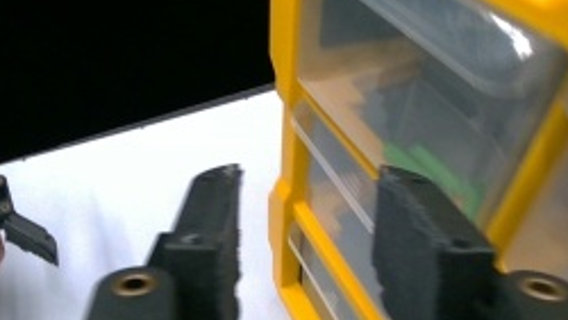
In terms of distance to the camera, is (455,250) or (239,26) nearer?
(455,250)

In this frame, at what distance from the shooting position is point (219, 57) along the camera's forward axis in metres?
1.154

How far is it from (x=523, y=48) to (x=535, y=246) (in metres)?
0.067

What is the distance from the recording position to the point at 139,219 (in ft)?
1.451

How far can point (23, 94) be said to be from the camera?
1040 mm

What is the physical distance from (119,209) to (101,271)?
6.4cm

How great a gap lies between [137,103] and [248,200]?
77.9 centimetres

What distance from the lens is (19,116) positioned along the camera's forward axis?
42.27 inches

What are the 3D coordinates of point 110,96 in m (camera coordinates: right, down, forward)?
(-0.400, -0.146, 1.119)

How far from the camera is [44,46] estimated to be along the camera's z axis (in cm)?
98.1

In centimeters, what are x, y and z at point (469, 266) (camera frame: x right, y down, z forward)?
(2.8, 1.6, 7.6)

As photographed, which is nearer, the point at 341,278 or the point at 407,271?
the point at 407,271

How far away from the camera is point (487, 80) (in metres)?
0.112

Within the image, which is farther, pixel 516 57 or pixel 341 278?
pixel 341 278

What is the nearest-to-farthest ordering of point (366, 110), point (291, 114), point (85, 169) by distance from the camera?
point (366, 110) → point (291, 114) → point (85, 169)

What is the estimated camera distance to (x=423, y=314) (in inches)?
3.24

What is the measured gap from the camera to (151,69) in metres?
1.106

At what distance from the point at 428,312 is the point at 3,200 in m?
0.309

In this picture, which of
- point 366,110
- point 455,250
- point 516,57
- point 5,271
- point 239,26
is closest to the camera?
point 455,250

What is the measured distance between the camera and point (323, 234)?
0.288m

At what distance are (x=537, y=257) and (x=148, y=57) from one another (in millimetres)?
1043

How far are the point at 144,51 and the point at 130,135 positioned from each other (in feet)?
2.009

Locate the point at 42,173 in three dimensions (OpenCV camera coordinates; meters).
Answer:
(-0.236, 0.013, 0.469)
